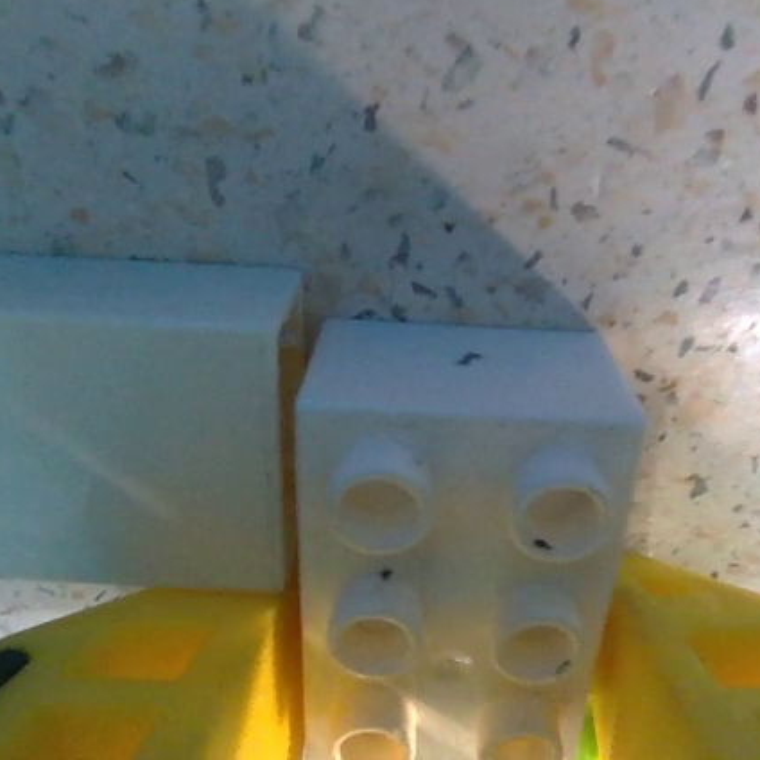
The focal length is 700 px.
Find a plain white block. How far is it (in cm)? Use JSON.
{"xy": [79, 418], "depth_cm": 6.6}
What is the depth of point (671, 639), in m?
0.066
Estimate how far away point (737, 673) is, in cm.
7.0
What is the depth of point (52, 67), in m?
0.067
